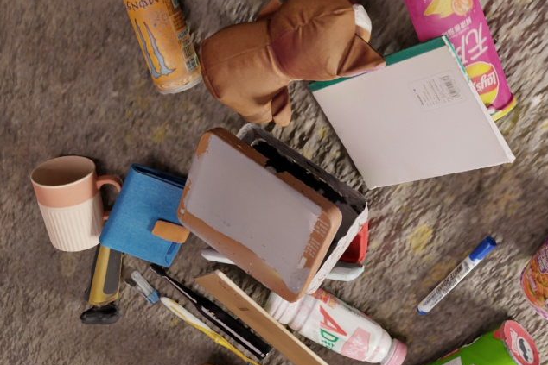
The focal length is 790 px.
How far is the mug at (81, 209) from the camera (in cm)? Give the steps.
Edges: (75, 155), (75, 252)
True span: about 13.1 cm
Span in the image = 252 - 155 = 97 px
Depth = focal length * true span / span in the image = 790 * 13.1 / 97 = 106.7 cm
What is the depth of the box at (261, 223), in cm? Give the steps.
Edges: (196, 147), (347, 248)
True span: about 20.1 cm
Span in the image = sqrt((347 - 196)^2 + (248 - 147)^2) = 182 px
Depth = focal length * true span / span in the image = 790 * 20.1 / 182 = 87.2 cm
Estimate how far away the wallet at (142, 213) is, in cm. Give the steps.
Edges: (164, 172), (135, 256)
True span: about 11.8 cm
Span in the image = sqrt((164 - 135)^2 + (256 - 172)^2) = 89 px
Depth = focal length * true span / span in the image = 790 * 11.8 / 89 = 104.7 cm
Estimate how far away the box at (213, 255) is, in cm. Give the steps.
Edges: (202, 256), (369, 227)
True span: about 21.2 cm
Span in the image = sqrt((369 - 202)^2 + (256 - 227)^2) = 169 px
Depth = focal length * true span / span in the image = 790 * 21.2 / 169 = 99.1 cm
